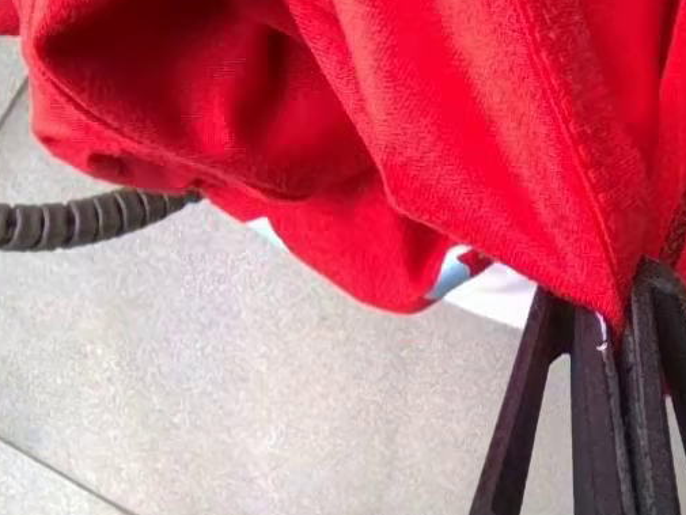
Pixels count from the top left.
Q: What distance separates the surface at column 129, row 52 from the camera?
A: approximately 16 cm
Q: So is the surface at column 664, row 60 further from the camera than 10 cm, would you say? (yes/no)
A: yes
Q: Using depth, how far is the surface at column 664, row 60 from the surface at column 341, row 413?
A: approximately 58 cm
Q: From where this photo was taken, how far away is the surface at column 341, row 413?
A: approximately 71 cm
